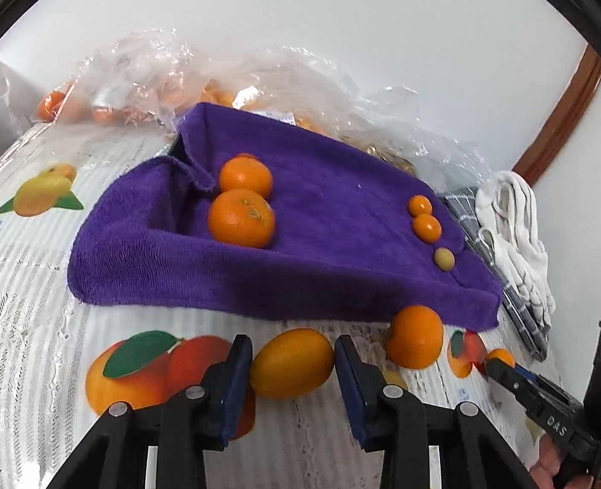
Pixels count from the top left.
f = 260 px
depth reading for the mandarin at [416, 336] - 14 cm
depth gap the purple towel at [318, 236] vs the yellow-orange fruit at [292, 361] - 10 cm
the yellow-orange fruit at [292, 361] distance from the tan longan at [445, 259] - 22 cm
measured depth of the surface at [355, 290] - 15 cm
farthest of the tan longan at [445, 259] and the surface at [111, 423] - the tan longan at [445, 259]
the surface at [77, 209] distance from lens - 13 cm
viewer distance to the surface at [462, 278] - 27 cm
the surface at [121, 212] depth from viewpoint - 11 cm
